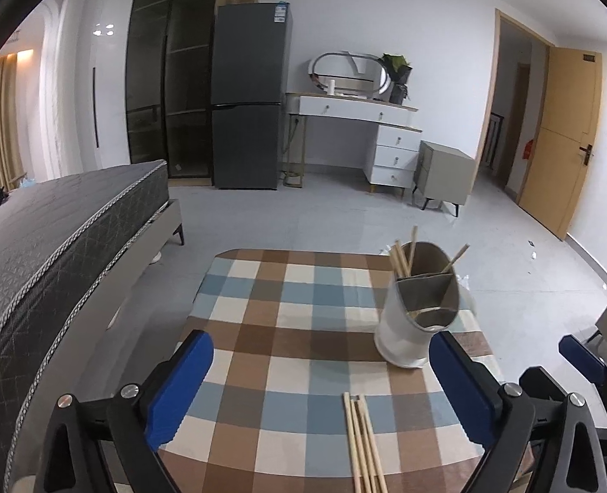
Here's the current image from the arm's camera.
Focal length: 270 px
Which sits further from the lens, pixel column 381, row 287 or pixel column 298, row 97? Format: JSON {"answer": "pixel column 298, row 97"}
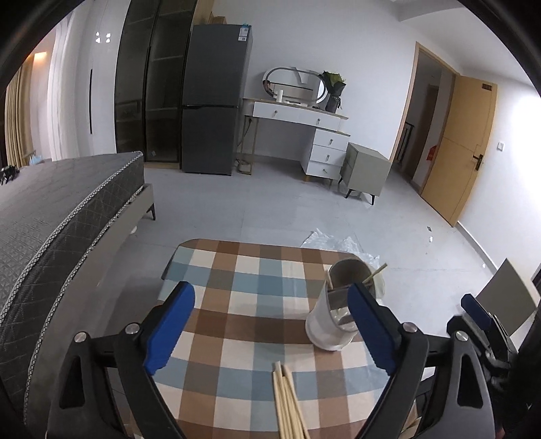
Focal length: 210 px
Which sits further from the lens, pixel column 358, row 168 or pixel column 197, row 221? Format: JSON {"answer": "pixel column 358, row 168"}
